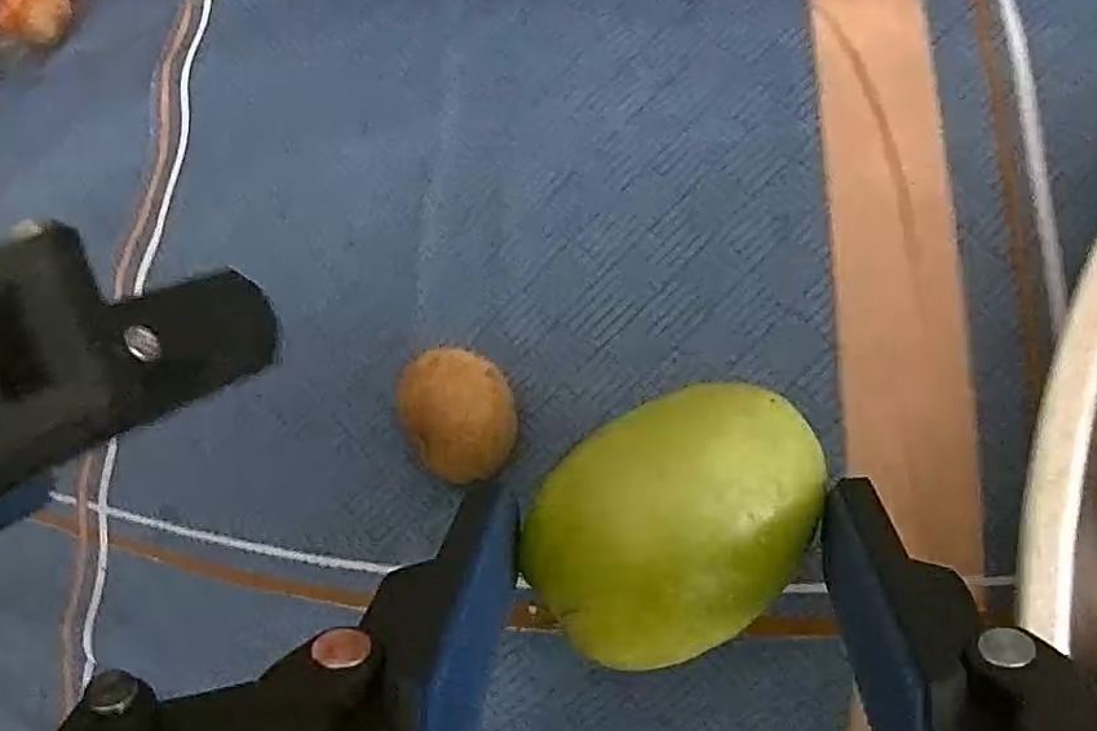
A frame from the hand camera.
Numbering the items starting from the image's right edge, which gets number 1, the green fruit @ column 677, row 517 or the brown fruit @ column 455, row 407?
the green fruit
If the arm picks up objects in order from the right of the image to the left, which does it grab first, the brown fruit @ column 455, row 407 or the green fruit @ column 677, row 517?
the green fruit
